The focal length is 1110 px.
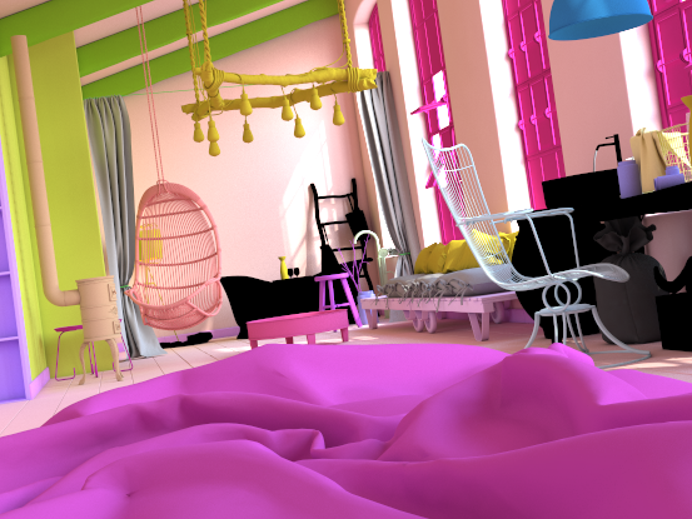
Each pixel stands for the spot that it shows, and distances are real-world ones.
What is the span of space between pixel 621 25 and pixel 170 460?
527cm

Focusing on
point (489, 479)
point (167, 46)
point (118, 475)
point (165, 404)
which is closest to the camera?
point (489, 479)

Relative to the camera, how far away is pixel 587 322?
22.8 ft

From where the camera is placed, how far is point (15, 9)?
900 centimetres

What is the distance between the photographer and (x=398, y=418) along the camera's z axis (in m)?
1.54

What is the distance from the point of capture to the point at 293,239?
45.2ft

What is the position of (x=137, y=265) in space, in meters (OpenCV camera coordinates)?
(-1.90, 0.06, 9.99)

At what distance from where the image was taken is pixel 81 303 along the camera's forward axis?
864 cm

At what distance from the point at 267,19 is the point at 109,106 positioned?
2.92m

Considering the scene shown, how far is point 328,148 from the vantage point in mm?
13920

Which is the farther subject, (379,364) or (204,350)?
(204,350)

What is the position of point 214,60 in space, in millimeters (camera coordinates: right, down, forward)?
(-1622, -2454, 13591)

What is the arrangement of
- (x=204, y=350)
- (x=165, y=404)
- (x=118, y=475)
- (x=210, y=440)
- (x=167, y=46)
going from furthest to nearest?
(x=167, y=46)
(x=204, y=350)
(x=165, y=404)
(x=210, y=440)
(x=118, y=475)

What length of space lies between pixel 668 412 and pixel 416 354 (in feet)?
3.65

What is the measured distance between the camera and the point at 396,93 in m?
12.1

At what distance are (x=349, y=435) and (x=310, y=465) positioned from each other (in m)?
0.21

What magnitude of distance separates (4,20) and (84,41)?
201 cm

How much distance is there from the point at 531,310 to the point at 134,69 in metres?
7.54

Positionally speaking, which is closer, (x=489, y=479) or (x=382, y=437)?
(x=489, y=479)

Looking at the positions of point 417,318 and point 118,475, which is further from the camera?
point 417,318

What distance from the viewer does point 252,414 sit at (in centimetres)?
161

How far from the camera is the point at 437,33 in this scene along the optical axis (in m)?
11.1

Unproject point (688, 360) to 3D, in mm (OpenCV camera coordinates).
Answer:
(1566, 464, 5198)
